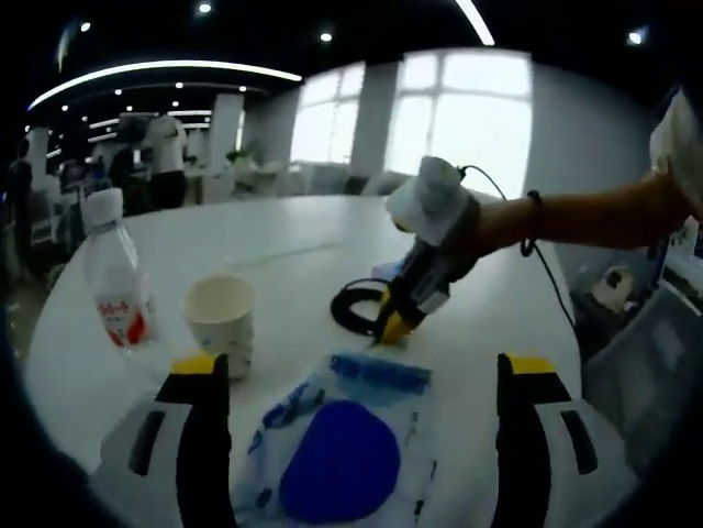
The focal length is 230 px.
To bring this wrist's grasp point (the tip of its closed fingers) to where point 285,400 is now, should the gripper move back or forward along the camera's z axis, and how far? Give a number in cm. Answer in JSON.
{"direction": "forward", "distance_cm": 3.6}

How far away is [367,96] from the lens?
8.908 ft

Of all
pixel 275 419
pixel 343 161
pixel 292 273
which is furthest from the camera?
pixel 343 161

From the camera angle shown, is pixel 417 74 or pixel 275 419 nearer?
pixel 275 419

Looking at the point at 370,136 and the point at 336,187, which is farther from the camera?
the point at 370,136

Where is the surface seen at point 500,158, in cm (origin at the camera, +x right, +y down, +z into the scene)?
(137.8, -97.7, 186.1)

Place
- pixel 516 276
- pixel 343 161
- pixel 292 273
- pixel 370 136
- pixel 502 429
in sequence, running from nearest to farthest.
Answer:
pixel 502 429, pixel 292 273, pixel 516 276, pixel 370 136, pixel 343 161

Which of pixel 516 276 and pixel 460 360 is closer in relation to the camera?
pixel 460 360

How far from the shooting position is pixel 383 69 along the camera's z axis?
2431 mm

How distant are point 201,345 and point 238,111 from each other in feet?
18.984

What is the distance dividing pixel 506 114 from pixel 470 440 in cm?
259.4

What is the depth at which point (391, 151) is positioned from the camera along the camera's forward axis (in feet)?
8.885

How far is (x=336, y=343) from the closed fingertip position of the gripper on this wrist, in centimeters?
13.7

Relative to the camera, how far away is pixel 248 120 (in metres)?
4.802

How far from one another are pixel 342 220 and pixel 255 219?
282mm

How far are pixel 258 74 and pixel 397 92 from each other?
3.138 m

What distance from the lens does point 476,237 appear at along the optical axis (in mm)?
205

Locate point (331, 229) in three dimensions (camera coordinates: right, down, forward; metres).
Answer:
(-0.084, -0.081, 0.654)

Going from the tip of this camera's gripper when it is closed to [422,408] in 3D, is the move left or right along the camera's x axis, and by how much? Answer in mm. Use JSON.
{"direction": "right", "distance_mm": 55}

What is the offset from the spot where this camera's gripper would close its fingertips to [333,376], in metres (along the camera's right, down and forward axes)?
(-0.022, 0.055, 0.063)

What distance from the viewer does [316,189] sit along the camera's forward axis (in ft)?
7.892

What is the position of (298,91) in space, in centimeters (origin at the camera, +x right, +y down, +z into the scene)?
(-124.3, -327.9, 364.8)

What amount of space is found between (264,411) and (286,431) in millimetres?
29

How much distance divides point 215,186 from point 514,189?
10.995ft

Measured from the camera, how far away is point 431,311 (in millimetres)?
230

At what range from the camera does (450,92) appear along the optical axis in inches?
78.58

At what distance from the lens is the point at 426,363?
23.5 centimetres
